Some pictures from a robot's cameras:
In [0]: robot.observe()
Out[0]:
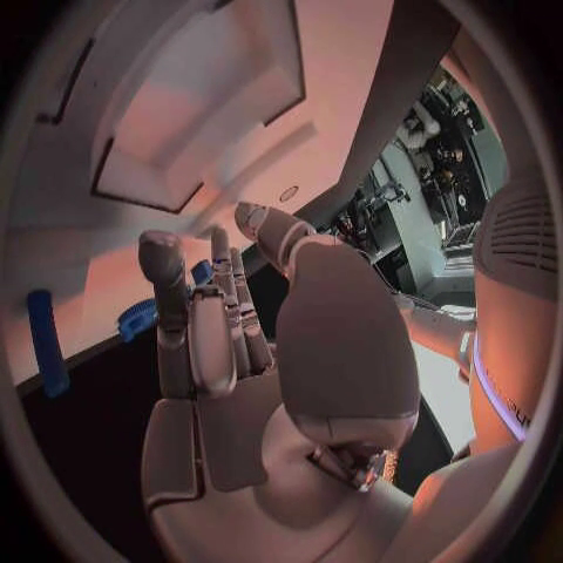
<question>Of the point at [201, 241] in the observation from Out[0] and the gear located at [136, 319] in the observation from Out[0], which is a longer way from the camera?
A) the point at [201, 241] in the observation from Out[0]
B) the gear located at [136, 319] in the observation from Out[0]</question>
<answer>B</answer>
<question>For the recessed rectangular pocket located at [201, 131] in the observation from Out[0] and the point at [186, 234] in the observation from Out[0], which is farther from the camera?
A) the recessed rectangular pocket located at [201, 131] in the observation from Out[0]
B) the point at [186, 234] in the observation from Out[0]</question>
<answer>B</answer>
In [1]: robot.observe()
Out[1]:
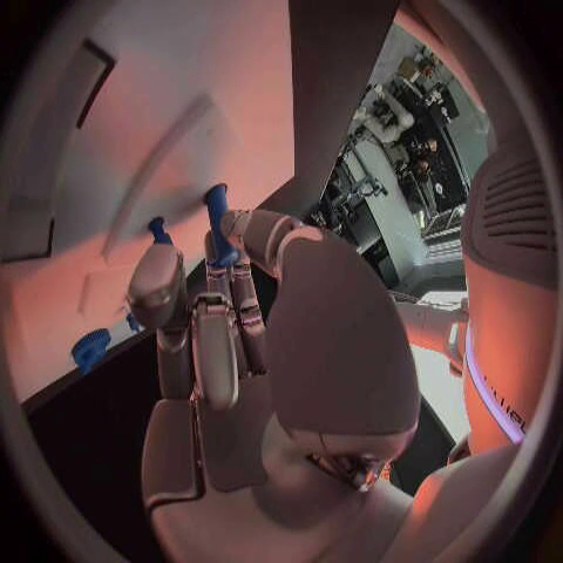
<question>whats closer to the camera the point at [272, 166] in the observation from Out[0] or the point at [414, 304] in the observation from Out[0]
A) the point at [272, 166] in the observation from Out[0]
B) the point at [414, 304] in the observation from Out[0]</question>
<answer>A</answer>
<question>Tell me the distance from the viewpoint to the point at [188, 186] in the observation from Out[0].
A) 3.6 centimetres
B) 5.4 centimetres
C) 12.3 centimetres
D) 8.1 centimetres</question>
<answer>B</answer>
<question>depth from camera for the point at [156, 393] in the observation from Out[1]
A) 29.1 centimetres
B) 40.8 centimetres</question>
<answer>A</answer>
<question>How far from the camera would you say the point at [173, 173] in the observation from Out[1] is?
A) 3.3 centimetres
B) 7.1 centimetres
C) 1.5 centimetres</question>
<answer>B</answer>
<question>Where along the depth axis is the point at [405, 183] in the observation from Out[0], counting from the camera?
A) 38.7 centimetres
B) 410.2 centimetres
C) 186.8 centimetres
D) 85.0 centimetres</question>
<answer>C</answer>
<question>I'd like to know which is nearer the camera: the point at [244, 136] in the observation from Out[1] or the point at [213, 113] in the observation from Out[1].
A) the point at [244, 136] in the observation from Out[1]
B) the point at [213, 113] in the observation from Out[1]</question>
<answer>B</answer>
